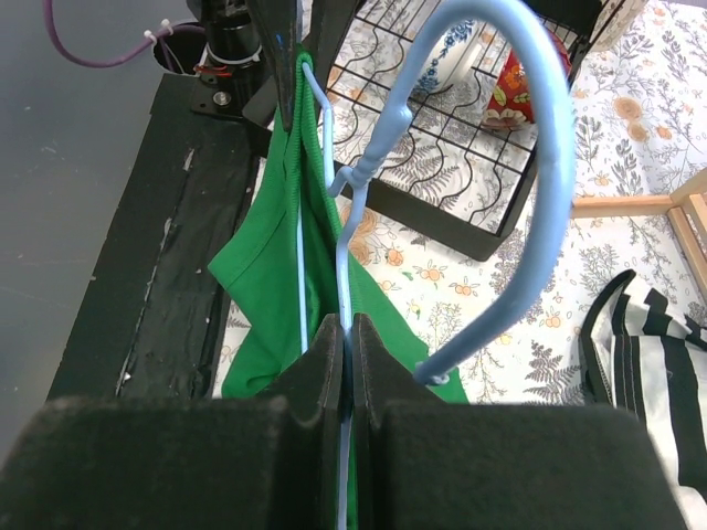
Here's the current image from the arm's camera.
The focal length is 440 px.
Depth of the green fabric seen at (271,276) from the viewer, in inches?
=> That's 12.4 in.
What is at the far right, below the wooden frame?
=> It is a striped piece of fabric.
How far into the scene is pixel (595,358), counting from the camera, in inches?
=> 15.7 in, roughly.
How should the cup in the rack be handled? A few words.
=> Gently, since it may break.
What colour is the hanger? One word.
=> Blue
